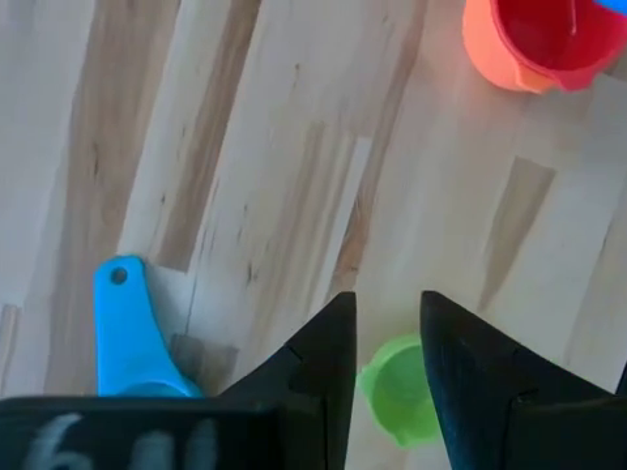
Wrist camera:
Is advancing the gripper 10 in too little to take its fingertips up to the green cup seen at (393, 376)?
no

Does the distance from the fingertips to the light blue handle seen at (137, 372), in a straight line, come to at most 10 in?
yes

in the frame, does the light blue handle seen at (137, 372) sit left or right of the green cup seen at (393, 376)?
left

